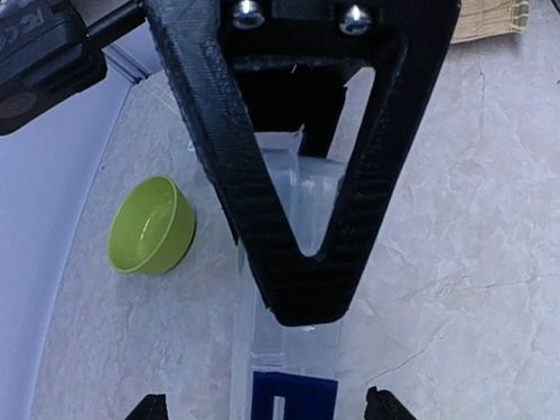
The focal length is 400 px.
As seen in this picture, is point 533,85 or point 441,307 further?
point 533,85

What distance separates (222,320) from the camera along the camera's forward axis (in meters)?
0.341

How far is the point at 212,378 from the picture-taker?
32.0 cm

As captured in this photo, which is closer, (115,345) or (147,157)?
(115,345)

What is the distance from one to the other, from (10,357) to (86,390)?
19.9 centimetres

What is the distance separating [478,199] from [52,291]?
0.625m

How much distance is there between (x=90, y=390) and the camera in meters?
0.402

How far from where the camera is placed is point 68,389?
0.427 m

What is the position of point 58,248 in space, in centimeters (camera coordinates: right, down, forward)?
(-37.6, 6.4, 60.0)

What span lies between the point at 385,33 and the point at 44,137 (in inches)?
27.19

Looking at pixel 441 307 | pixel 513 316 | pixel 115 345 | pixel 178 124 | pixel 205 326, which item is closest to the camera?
pixel 513 316

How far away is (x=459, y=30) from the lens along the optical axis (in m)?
0.311

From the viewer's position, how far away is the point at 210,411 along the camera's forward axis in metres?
0.305

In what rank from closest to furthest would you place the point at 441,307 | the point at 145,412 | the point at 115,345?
1. the point at 145,412
2. the point at 441,307
3. the point at 115,345

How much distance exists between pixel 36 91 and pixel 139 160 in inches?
18.93

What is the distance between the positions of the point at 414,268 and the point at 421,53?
22.3cm

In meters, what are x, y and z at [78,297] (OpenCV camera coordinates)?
(-0.284, 0.124, 0.502)

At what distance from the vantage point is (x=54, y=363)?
46.9cm

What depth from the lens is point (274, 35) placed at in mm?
68

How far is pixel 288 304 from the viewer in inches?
3.41

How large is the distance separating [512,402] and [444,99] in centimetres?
24.5

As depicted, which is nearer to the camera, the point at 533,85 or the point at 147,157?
the point at 533,85

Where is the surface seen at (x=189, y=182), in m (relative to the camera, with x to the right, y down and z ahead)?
(-0.108, -0.034, 0.464)
